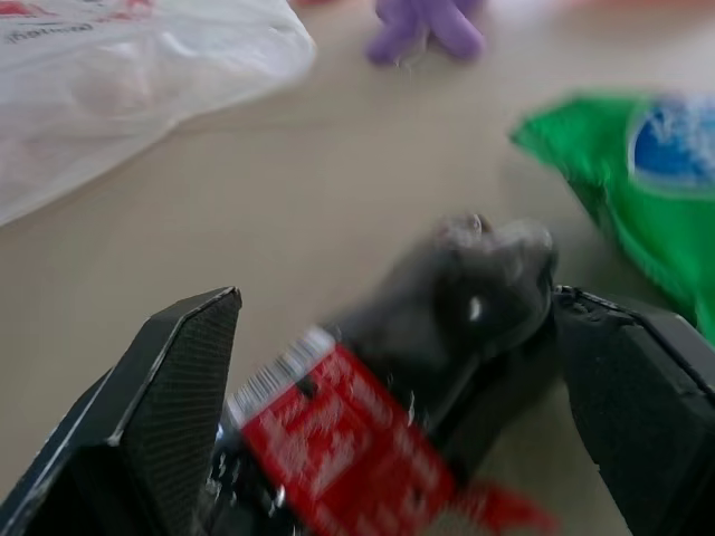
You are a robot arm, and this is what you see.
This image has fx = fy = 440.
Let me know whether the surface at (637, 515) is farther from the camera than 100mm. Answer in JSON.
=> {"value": false}
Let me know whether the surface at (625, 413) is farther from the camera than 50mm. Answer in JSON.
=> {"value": true}
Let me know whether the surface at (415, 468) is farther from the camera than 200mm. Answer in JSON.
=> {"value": false}
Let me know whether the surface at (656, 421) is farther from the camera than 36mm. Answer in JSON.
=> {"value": true}
